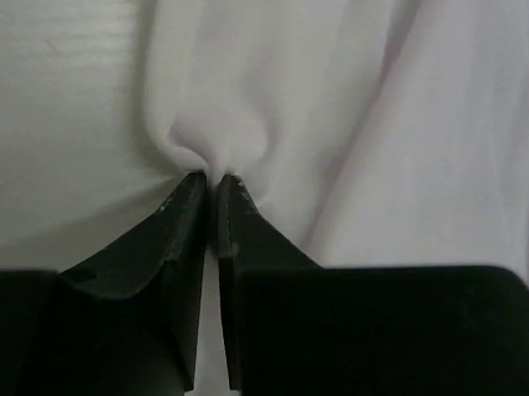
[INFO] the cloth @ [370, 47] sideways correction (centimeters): right by 5.5
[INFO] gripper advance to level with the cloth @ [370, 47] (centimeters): 4.8
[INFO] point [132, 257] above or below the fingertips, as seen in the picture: below
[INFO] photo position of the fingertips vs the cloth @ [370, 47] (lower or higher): lower
